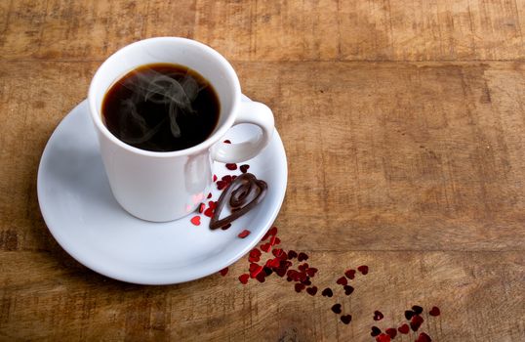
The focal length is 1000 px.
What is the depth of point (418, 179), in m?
0.64
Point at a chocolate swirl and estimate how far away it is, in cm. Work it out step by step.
Position in the image: (239, 198)
Endpoints: (210, 226), (261, 180)
Span in the image = sqrt((261 - 210)**2 + (226 - 180)**2) = 69 px
Real span ~ 4.1 cm
Depth = focal length * real span / span in the image = 1000 * 4.1 / 69 = 59.4 cm
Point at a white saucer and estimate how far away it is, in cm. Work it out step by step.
Position in the image: (132, 235)
Endpoints: (38, 196), (266, 230)
Span in the image = sqrt((266 - 38)**2 + (230 - 196)**2) = 231 px
Real span ~ 13.4 cm
Depth = focal length * real span / span in the image = 1000 * 13.4 / 231 = 58.0 cm
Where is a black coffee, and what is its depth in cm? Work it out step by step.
Position in the image: (161, 107)
Endpoints: (102, 108), (220, 107)
Span in the image = sqrt((220 - 102)**2 + (108 - 107)**2) = 118 px
Real span ~ 6.4 cm
Depth = focal length * real span / span in the image = 1000 * 6.4 / 118 = 54.2 cm
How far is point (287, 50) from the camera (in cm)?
68.4
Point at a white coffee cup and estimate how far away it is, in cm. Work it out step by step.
Position in the image: (185, 166)
Endpoints: (146, 219), (201, 43)
Span in the image = sqrt((201 - 146)**2 + (219 - 43)**2) = 184 px
Real span ~ 10.1 cm
Depth = focal length * real span / span in the image = 1000 * 10.1 / 184 = 54.9 cm
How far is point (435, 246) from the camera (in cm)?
61.5
